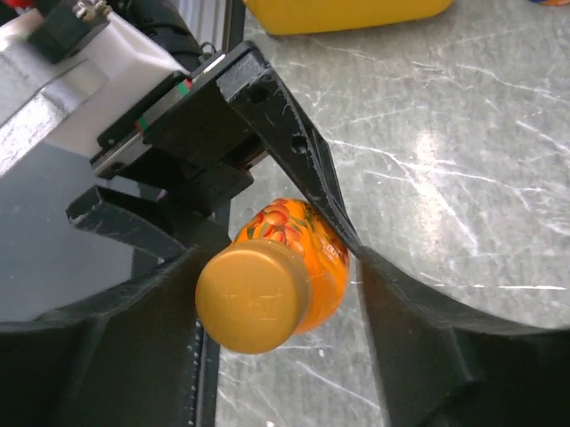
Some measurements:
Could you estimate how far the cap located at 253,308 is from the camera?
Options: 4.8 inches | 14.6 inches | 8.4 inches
4.8 inches
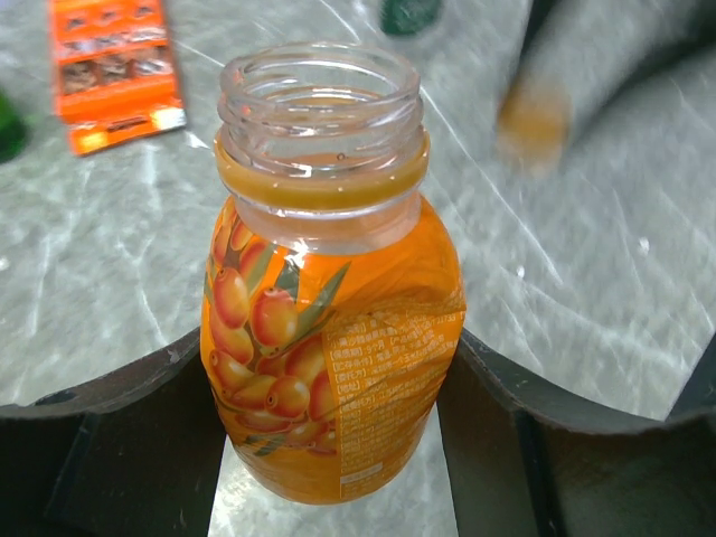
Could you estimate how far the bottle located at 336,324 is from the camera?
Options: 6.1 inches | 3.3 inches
3.3 inches
